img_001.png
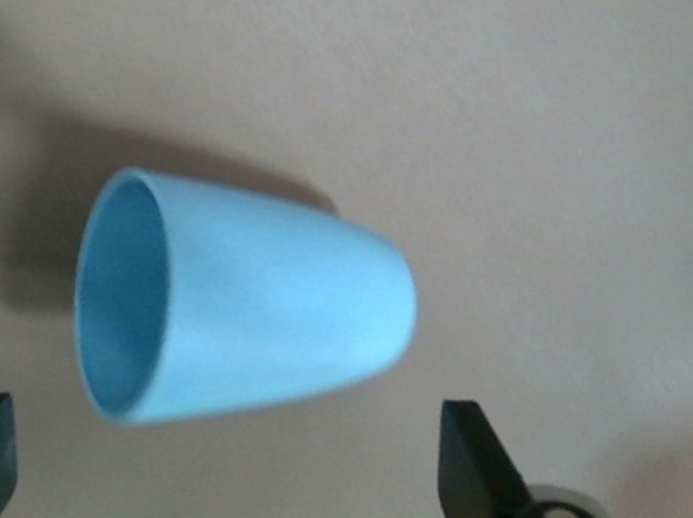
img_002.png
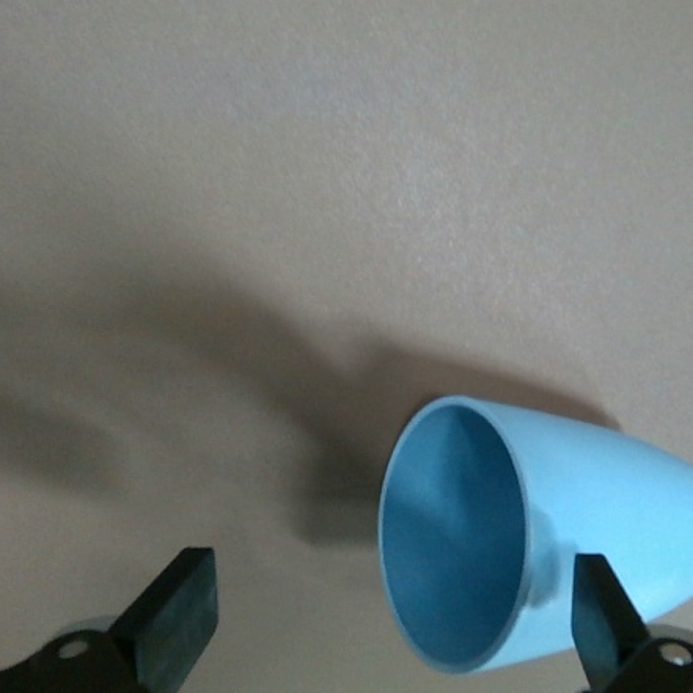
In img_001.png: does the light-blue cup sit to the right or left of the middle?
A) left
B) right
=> A)
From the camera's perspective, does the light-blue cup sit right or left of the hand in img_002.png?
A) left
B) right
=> B)
